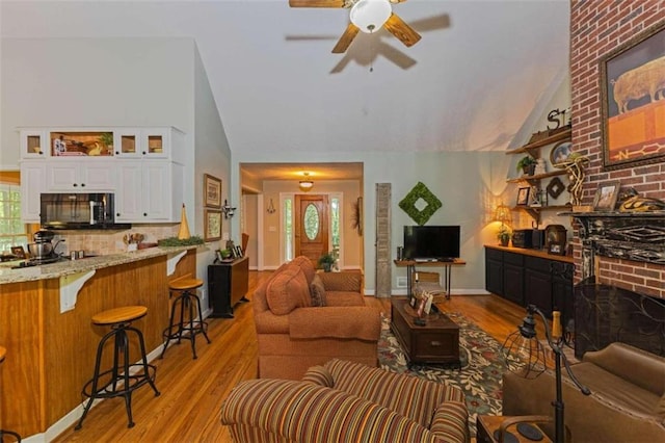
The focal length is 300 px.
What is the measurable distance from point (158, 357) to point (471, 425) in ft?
9.72

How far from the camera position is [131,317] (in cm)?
229

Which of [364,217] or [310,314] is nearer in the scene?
[310,314]

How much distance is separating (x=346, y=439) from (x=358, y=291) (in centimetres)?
303

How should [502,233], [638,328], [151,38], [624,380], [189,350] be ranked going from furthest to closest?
[502,233]
[151,38]
[189,350]
[638,328]
[624,380]

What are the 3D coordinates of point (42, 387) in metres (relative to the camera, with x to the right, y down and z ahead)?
(-1.89, 1.08, 1.98)

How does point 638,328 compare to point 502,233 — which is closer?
point 638,328

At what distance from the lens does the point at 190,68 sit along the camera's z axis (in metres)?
4.02

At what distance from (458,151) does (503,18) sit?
7.30 feet

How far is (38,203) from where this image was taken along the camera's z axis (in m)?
3.88

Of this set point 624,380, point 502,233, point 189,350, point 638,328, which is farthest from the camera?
point 502,233

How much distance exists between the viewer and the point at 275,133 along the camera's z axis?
5215 millimetres

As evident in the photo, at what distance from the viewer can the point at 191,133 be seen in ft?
13.3

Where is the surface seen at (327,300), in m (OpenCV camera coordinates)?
(-0.05, 0.91, 3.53)

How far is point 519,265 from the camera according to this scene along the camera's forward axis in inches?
181

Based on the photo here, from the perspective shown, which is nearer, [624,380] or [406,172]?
[624,380]

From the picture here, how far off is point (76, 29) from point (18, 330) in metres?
3.93

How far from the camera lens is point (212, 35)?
3.90 meters

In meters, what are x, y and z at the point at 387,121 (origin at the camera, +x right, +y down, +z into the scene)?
(0.90, -1.65, 5.01)

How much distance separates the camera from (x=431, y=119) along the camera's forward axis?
4.97 m

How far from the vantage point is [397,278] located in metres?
5.63

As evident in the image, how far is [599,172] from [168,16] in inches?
194

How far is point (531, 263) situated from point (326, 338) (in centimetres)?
344
